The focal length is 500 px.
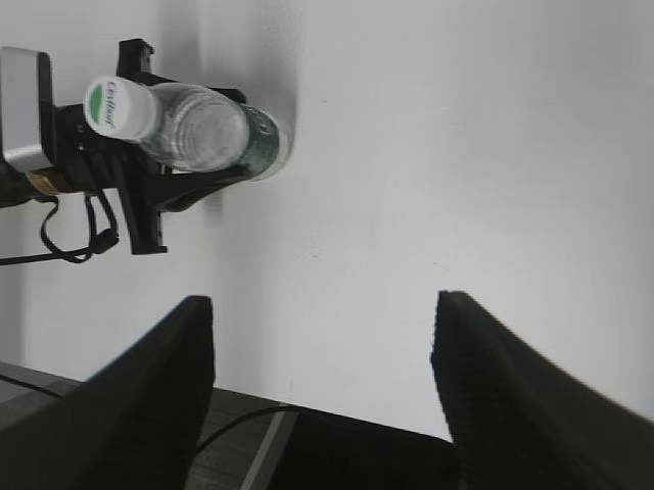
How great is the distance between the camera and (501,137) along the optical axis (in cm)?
36.3

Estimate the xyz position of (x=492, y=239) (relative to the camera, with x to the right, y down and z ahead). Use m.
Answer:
(0.120, 0.010, 0.371)

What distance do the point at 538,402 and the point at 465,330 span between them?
0.081ft

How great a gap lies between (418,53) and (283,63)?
4.47 inches

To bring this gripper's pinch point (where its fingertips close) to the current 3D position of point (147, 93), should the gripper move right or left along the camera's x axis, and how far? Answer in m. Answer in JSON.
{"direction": "left", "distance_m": 0.093}

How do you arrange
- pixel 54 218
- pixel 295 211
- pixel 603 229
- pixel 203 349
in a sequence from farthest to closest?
1. pixel 54 218
2. pixel 295 211
3. pixel 603 229
4. pixel 203 349

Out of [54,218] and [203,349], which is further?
[54,218]

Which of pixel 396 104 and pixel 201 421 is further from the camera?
pixel 396 104

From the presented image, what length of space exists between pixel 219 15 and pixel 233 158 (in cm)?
18.2

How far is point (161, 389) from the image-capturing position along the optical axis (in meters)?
0.088

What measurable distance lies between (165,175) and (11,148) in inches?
3.63

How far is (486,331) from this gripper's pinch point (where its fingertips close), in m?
0.040

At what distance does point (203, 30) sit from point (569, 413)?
17.71 inches

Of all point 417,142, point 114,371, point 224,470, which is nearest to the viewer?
point 114,371

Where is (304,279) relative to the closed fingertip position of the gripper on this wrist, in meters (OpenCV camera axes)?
(-0.021, 0.020, 0.309)

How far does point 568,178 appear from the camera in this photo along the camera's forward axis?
13.76 inches

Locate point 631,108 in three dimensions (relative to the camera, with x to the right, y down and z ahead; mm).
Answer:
(199, -78, 333)

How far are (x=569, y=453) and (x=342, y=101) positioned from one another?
36.8cm

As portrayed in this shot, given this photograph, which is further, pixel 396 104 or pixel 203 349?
pixel 396 104

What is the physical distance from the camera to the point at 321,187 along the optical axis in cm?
41.8

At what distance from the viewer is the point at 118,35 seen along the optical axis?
48.1 centimetres

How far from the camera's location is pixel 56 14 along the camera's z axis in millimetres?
507

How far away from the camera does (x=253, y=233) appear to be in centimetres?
44.5

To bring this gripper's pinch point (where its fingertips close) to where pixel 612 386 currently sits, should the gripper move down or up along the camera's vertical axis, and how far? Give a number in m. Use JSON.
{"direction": "down", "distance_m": 0.085}

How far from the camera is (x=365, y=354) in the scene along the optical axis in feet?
1.363

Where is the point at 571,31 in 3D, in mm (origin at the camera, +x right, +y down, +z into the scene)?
(164, -132, 342)

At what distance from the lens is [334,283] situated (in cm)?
42.0
